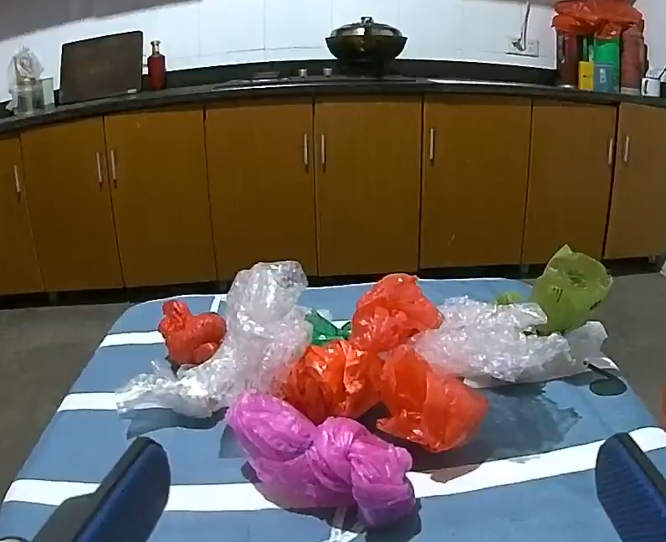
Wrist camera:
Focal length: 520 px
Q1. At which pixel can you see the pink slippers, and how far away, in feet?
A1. I'd need a view that shows the pink slippers, and this one doesn't.

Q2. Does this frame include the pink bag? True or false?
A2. true

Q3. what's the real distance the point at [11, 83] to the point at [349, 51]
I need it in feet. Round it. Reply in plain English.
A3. Best guess: 5 ft.

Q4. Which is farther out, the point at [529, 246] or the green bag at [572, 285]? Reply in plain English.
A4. It would be the point at [529, 246].

